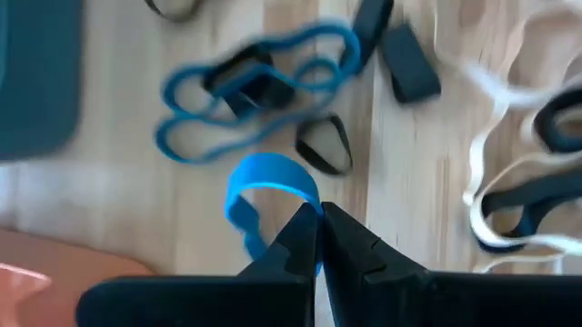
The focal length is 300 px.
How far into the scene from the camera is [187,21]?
24.2 centimetres

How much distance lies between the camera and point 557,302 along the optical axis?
36mm

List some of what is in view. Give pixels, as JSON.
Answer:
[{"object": "blue rubber band", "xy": [264, 185]}]

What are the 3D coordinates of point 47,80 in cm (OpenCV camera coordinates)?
(-18.2, -6.4, 21.7)

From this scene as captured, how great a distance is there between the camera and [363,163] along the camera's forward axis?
221mm

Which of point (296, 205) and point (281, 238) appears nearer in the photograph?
point (281, 238)

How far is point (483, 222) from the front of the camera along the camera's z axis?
180 mm

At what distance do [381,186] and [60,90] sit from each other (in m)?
0.260

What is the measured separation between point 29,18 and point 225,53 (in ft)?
0.427

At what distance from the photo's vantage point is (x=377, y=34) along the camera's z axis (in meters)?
0.207

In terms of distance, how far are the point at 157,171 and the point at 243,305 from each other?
237mm

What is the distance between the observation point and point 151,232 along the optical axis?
247 millimetres

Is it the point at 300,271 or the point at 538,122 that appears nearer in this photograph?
the point at 300,271

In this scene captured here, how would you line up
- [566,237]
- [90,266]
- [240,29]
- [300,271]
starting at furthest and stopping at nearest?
[240,29] → [90,266] → [566,237] → [300,271]

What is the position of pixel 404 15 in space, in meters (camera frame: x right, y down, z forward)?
(0.082, -0.111, 0.216)

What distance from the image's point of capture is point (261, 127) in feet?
0.758

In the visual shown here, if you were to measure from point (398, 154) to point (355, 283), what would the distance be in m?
0.169

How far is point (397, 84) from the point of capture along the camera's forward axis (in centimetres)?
20.2
